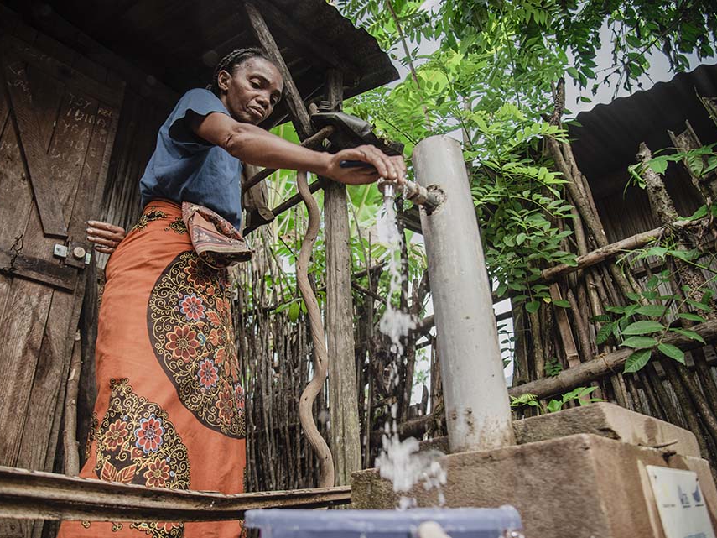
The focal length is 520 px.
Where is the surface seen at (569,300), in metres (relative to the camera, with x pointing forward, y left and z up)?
(3.42, -1.40, -0.20)

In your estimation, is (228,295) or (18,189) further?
(18,189)

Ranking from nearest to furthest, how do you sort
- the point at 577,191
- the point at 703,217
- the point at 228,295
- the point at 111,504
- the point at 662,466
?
the point at 111,504 < the point at 662,466 < the point at 228,295 < the point at 703,217 < the point at 577,191

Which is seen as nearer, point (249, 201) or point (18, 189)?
point (18, 189)

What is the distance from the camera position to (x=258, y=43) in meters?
3.08

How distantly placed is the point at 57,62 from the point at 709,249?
4.31 metres

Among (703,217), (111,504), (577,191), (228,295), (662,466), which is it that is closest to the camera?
(111,504)

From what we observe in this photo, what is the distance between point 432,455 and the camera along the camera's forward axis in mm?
1509

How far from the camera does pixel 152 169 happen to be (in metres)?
2.22

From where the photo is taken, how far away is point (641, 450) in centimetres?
136

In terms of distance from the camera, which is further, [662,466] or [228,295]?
[228,295]

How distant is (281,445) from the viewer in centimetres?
391

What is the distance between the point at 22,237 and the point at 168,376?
1770 millimetres

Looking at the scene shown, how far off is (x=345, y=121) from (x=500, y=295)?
5.95 ft

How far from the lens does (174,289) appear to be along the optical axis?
1.97 metres

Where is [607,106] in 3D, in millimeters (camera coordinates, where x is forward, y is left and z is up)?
(4441, -2131, 1392)

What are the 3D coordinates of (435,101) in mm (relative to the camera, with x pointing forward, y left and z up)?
(4347, -649, 1403)

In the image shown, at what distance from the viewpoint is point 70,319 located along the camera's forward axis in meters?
3.03

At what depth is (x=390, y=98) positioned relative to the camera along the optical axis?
467 centimetres

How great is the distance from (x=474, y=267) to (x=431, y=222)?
21 cm

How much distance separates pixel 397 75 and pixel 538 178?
47.9 inches

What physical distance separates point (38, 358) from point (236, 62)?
193 cm

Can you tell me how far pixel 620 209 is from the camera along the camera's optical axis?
17.2 ft
